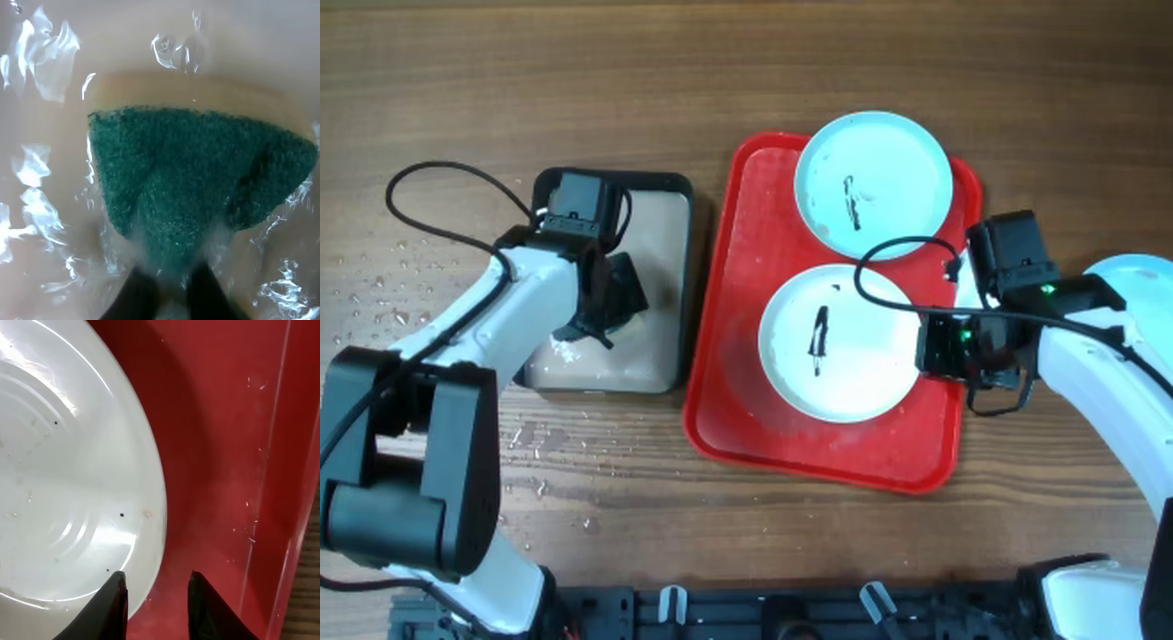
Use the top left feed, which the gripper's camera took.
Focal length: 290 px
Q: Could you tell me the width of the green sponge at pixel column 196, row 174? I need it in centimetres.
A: About 5.9 cm
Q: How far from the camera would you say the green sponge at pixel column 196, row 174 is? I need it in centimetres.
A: About 8.6 cm
